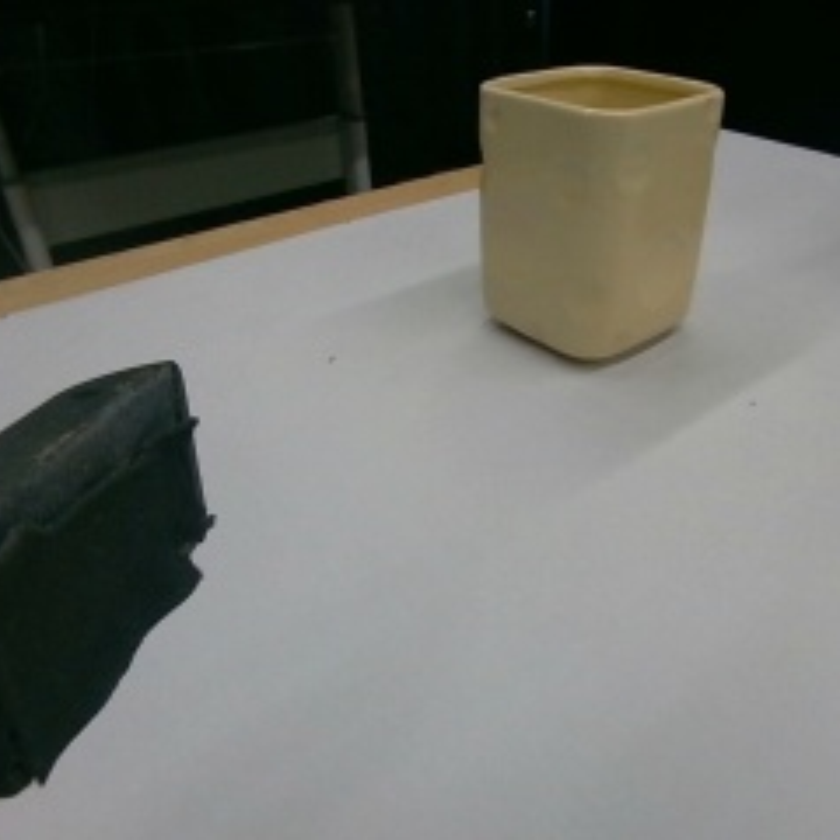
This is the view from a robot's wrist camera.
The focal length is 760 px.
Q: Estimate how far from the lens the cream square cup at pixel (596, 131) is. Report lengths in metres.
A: 0.281 m
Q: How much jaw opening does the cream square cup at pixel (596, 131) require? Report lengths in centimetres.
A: 9.8 cm
